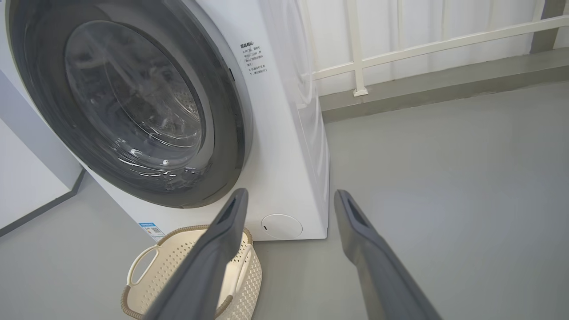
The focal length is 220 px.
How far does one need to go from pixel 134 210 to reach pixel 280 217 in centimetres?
43.4

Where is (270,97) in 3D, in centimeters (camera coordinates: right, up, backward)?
(-2.3, 10.0, -35.6)

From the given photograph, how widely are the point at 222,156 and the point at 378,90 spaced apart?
97.6 centimetres

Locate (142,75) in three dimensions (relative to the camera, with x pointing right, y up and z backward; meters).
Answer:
(-0.273, 0.162, -0.416)

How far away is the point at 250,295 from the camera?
437 mm

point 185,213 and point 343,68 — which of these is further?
point 343,68

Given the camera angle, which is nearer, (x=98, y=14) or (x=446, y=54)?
(x=98, y=14)

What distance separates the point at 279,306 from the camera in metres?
0.467

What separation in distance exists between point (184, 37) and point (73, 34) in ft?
0.813

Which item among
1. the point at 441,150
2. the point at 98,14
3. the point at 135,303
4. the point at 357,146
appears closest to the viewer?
the point at 98,14

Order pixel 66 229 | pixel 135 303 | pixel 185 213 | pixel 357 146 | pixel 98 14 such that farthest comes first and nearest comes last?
1. pixel 66 229
2. pixel 357 146
3. pixel 185 213
4. pixel 135 303
5. pixel 98 14

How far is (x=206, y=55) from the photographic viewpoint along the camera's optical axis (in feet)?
0.944

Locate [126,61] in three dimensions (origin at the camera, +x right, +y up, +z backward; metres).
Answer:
(-0.295, 0.184, -0.400)

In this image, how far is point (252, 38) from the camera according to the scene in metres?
0.311

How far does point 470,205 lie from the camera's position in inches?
20.77

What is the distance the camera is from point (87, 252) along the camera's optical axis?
822 mm

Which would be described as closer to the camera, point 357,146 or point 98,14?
point 98,14

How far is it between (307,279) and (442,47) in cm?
111.2

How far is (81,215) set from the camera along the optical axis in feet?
3.565

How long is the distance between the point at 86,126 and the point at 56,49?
16.4 cm

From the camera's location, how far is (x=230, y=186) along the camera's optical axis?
42.5 centimetres

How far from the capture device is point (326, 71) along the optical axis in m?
1.055

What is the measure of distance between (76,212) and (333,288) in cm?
139.0
